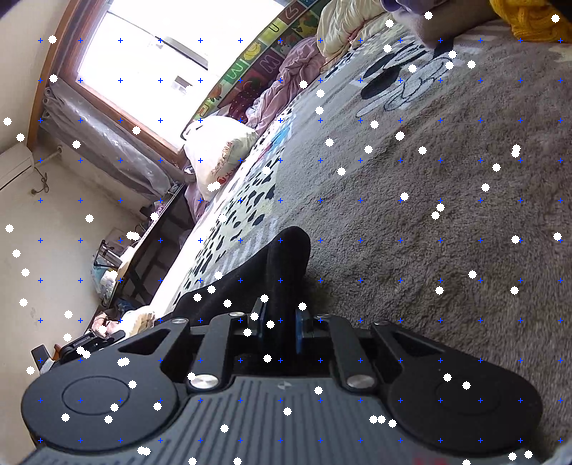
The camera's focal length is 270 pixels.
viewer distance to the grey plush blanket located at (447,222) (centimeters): 9.7
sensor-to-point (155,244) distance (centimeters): 213.2
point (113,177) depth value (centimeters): 180.8
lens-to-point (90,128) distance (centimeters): 148.9
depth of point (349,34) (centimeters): 67.9
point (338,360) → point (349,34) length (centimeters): 98.2
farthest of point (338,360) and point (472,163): point (472,163)
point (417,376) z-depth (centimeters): 5.3
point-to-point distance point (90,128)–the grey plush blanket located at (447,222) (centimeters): 223.2
